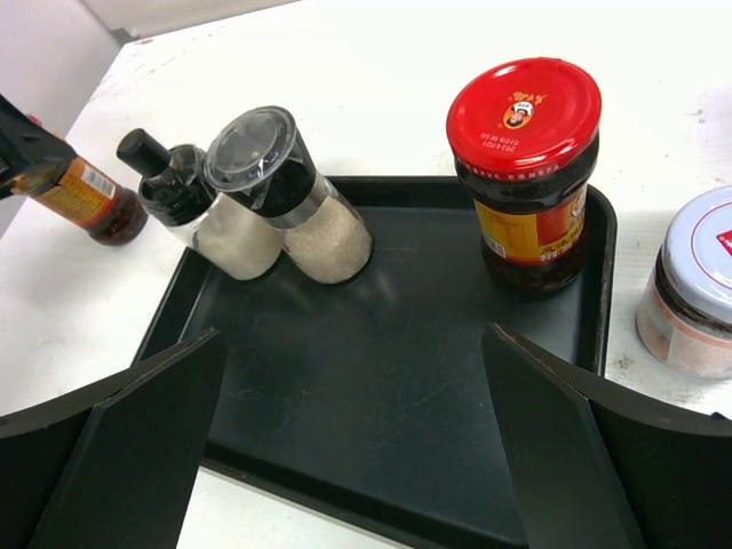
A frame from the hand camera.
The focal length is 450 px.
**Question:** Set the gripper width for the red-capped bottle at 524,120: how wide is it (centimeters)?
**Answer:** Around 5.8 centimeters.

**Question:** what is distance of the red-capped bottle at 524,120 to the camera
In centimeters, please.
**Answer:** Around 19.4 centimeters.

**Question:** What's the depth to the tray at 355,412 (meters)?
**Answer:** Around 0.305 meters.

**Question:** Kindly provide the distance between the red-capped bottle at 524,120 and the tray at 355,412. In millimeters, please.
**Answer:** Around 209 millimeters.

